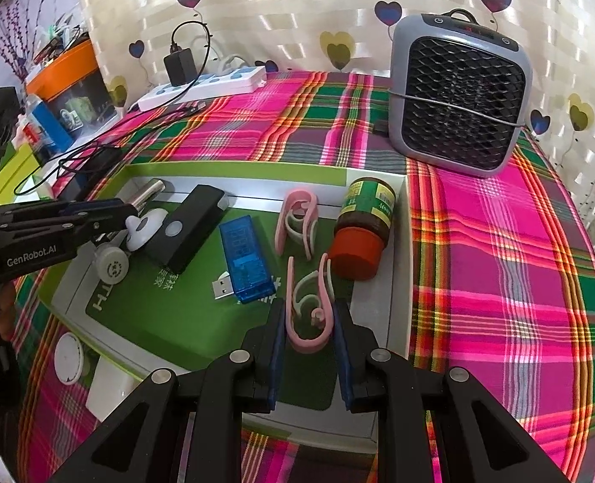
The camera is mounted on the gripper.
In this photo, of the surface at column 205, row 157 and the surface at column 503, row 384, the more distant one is the surface at column 205, row 157.
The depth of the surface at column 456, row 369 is 6.4 centimeters.
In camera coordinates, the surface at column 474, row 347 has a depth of 10.9 centimeters.
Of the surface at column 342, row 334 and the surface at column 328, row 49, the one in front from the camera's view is the surface at column 342, row 334.
